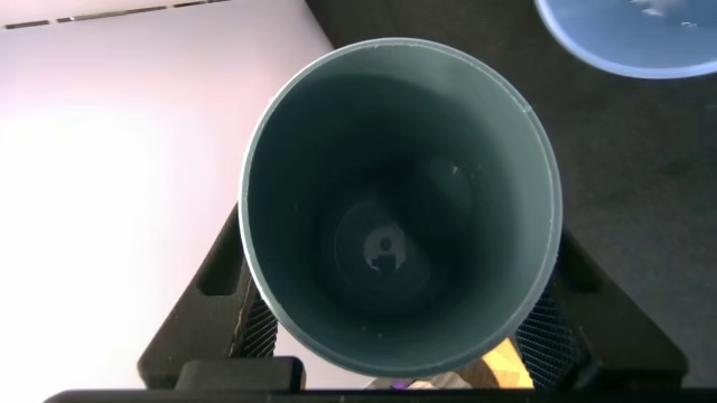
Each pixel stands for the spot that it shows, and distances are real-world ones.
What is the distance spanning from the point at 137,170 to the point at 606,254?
397 millimetres

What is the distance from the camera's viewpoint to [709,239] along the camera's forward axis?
7.55 inches

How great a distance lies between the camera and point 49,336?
294 mm

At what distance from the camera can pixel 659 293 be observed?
224mm

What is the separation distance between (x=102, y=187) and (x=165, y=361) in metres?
0.327

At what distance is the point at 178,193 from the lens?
357 millimetres

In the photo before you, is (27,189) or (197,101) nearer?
(27,189)

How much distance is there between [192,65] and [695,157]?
416 mm

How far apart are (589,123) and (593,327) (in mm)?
189

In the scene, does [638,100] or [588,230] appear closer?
[638,100]

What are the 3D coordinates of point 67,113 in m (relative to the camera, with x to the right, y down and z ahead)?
(-0.263, -0.080, 0.331)

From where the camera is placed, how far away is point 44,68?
1.098 feet

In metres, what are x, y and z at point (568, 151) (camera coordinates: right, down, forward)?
(0.142, -0.032, 0.235)

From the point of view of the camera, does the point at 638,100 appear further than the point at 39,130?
No

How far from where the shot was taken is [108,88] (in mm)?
349

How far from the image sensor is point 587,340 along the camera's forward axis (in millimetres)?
70

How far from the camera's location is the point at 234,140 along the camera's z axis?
38.1 centimetres
